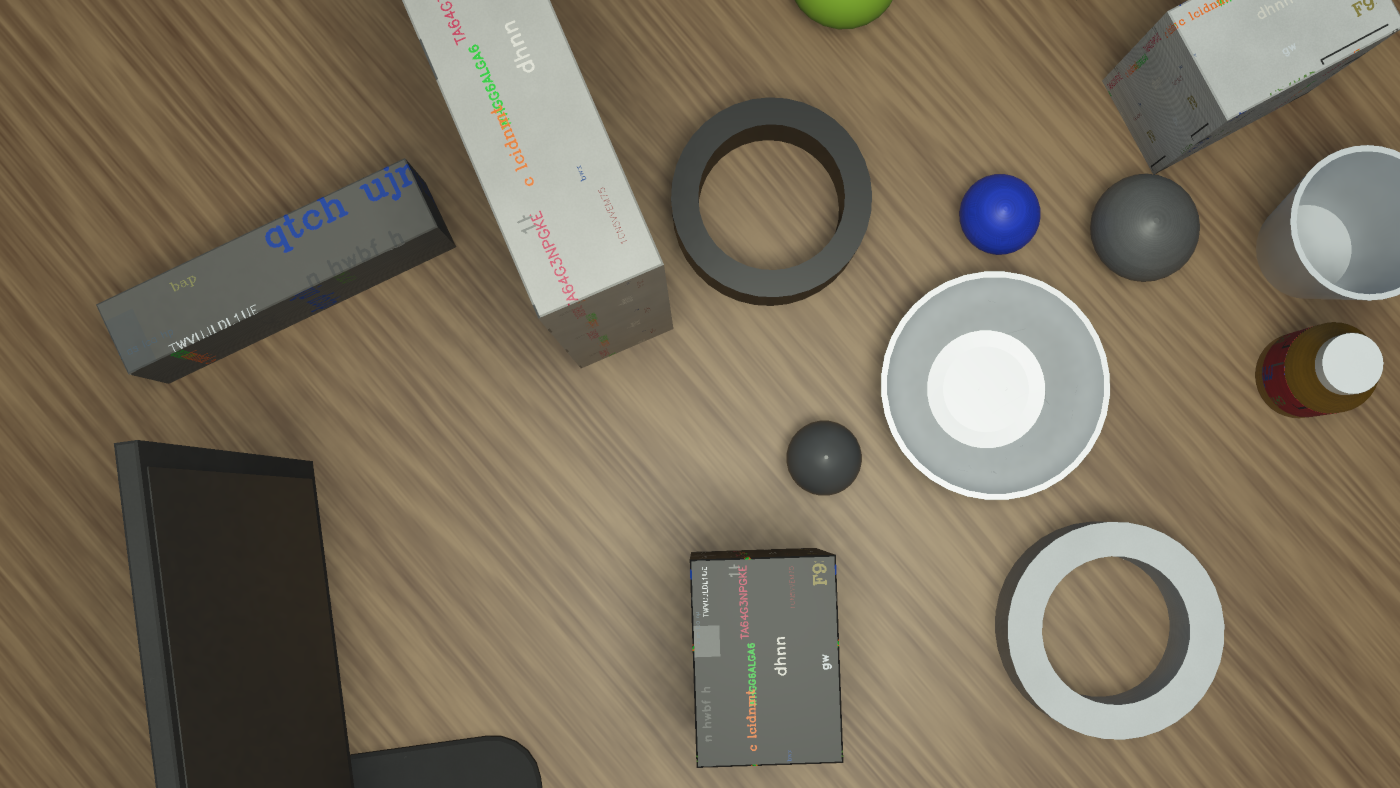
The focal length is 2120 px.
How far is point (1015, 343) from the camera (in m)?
1.140
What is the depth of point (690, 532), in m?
1.139
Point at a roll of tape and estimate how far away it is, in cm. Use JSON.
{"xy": [1178, 661], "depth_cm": 109.8}
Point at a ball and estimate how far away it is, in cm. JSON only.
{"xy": [999, 214], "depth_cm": 110.6}
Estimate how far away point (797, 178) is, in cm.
115.0
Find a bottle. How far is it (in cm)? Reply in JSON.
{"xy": [1318, 370], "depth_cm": 105.5}
